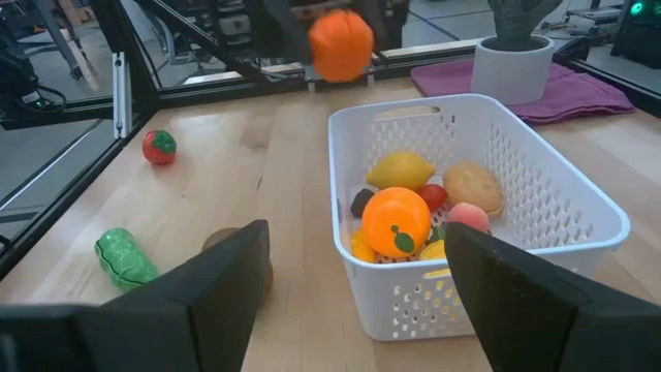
To line the gripper up with the elongated green toy vegetable, it should move 16.9 cm left and 10.0 cm down.
The approach-axis offset between the TCP and the elongated green toy vegetable is 12.9 cm.
